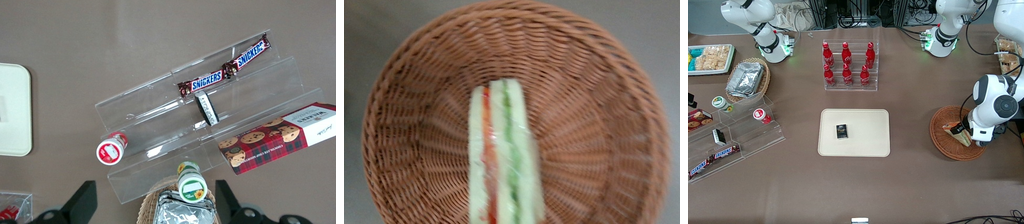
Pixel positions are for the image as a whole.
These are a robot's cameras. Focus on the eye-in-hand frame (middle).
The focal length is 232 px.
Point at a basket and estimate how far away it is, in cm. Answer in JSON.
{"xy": [610, 136], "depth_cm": 23.8}
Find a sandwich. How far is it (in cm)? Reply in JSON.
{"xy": [504, 168], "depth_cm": 21.1}
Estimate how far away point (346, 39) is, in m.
0.261
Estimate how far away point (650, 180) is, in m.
0.208
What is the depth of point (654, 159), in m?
0.203
